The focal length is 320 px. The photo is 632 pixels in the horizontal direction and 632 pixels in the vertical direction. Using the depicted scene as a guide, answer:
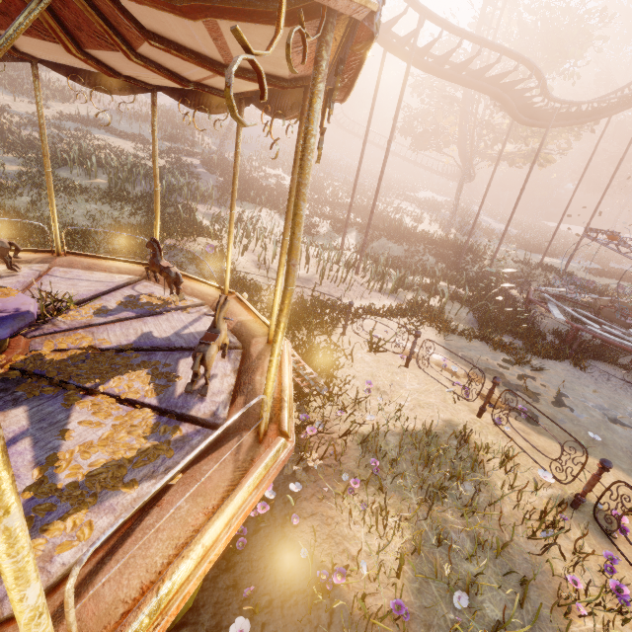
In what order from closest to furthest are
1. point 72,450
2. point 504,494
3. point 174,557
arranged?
1. point 174,557
2. point 72,450
3. point 504,494

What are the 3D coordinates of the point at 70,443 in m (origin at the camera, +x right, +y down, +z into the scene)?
(-2.22, 1.15, 2.85)

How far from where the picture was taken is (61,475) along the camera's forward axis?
2.56 m

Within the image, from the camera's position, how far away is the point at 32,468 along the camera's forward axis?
2.56 m

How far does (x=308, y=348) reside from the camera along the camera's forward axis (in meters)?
7.56

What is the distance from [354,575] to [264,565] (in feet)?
3.54

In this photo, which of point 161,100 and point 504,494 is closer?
point 504,494

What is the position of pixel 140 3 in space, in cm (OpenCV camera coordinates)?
(-119, -213, 215)

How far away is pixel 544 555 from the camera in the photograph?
13.6 ft

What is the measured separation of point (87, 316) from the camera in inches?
191

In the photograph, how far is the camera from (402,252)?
21625 millimetres

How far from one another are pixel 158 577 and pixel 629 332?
626 inches

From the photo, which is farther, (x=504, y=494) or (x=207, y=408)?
(x=504, y=494)

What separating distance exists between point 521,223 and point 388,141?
166 ft

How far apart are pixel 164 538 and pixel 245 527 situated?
183cm

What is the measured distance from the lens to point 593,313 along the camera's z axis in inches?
549

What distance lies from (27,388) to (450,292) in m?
16.1

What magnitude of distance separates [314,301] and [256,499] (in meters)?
8.25

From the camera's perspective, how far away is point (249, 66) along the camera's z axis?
3.23 m

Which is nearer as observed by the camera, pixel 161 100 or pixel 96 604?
pixel 96 604

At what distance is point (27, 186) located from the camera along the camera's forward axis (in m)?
13.0

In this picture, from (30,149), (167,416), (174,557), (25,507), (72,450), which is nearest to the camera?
(174,557)

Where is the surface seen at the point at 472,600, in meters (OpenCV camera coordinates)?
(1.79, 3.26, 3.61)
